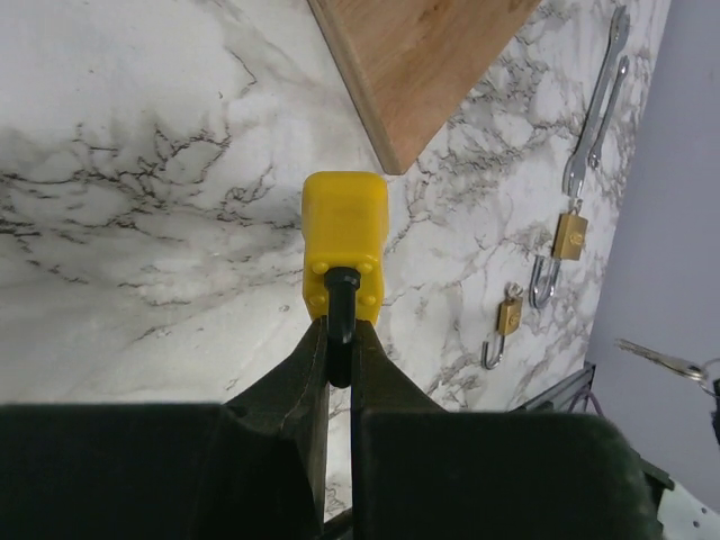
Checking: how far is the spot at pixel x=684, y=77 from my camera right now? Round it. Around 27 in
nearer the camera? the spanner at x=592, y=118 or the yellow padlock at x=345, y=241 The yellow padlock
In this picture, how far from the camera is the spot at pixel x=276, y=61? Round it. Around 7 in
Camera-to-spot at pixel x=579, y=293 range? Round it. Around 25 in
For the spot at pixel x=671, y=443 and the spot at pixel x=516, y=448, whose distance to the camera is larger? The spot at pixel x=671, y=443
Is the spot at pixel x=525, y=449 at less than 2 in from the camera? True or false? True
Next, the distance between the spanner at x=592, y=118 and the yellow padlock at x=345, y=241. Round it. Around 19 in
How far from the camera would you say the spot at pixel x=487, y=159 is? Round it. Around 14 in
